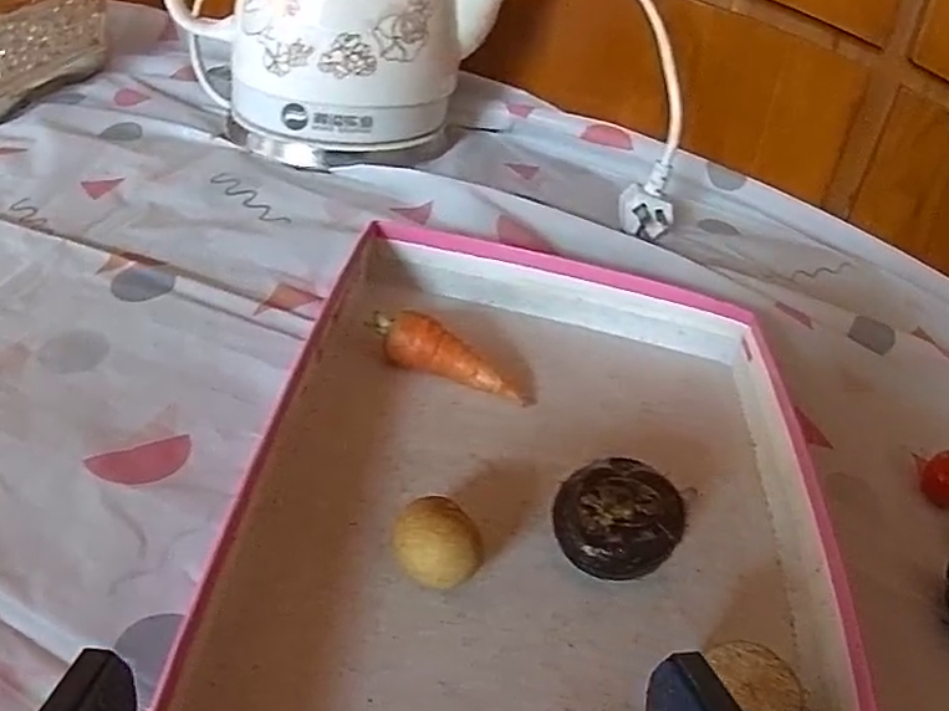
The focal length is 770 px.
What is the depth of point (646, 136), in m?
0.506
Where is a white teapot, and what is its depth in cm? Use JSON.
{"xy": [350, 29], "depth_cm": 38.9}
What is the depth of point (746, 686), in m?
0.181
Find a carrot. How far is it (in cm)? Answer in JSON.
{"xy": [412, 338], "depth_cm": 29.1}
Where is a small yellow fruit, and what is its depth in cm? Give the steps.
Location: (433, 540)
Edge pixels: (404, 506), (466, 579)
Size in the image = √((466 - 404)² + (579 - 506)²) = 96 px
Actual size ≈ 2.7 cm
Depth = focal length × actual size / size in the image = 770 × 2.7 / 96 = 21.7 cm
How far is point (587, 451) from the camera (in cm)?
28.0
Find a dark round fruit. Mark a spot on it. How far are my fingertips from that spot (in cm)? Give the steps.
Where the fingertips would meet: at (387, 649), depth ≈ 13.1 cm
Dark round fruit: at (620, 517), depth ≈ 22.6 cm
Forward = object depth - fingertip depth = 22.6 - 13.1 = 9.5 cm
Right of the fingertips ≈ 7.1 cm
Down from the fingertips ≈ -1.4 cm
Total distance = √(forward² + right² + down²) = √(9.5² + 7.1² + (-1.4)²) = 11.9 cm
